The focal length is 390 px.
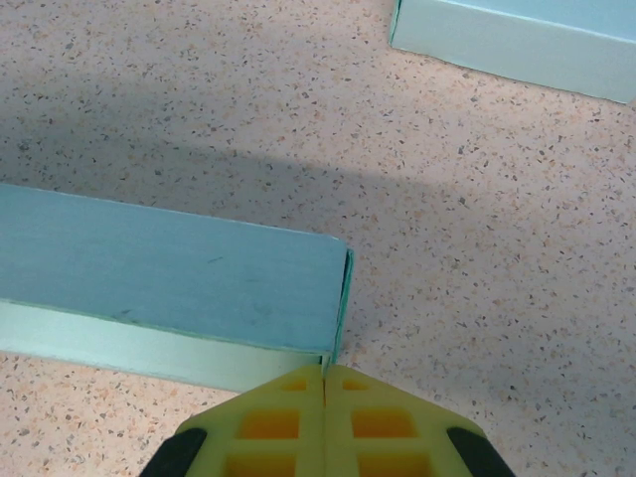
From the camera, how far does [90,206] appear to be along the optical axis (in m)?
0.104

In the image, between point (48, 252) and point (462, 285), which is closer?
point (48, 252)

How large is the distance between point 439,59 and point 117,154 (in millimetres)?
202

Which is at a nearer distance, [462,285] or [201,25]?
[462,285]

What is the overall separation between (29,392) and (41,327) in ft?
0.392

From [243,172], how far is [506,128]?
15.7 cm

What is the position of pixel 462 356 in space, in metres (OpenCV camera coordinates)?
(0.072, 0.057, 0.195)

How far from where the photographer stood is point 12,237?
0.307 feet

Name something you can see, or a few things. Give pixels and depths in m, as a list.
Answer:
- paper box [170,288]: 0.086 m

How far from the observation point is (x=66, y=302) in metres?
0.082

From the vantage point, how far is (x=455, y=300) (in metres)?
0.203

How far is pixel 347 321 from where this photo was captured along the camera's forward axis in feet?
0.653

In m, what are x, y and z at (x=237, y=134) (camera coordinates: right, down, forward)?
(-0.048, -0.063, 0.228)

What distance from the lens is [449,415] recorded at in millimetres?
67

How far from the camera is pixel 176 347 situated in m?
0.102

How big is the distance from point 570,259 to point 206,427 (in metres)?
0.213

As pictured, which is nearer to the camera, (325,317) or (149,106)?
(325,317)

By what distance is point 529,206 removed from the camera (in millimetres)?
217
